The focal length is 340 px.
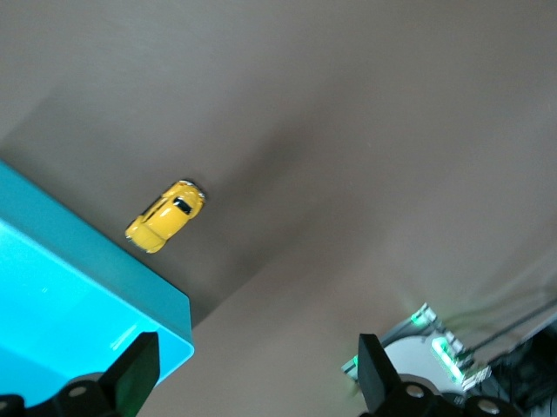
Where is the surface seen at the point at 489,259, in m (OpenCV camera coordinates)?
(0.365, 0.083, 0.587)

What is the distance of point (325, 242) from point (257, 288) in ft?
0.409

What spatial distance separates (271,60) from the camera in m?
0.390

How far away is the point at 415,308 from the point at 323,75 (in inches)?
16.95

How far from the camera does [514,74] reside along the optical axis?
1.509 ft

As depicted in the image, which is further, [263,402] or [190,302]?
[263,402]

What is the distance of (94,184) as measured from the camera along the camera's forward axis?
40.4 centimetres

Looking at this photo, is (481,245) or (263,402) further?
(263,402)

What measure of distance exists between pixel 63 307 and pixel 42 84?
287 mm

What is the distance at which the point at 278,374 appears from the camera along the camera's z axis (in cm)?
58.9

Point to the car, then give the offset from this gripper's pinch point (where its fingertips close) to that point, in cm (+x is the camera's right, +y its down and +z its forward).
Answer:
(166,216), offset (-12.8, -5.7, 24.4)

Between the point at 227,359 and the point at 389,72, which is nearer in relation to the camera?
the point at 389,72

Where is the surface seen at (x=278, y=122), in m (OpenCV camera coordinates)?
(-0.003, -0.111, 0.420)

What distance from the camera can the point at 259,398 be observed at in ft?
1.978

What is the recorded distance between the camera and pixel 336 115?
16.97 inches

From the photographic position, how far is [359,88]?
1.390ft

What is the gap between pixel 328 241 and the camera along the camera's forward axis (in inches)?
19.82

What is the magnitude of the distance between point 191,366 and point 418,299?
39.9 centimetres
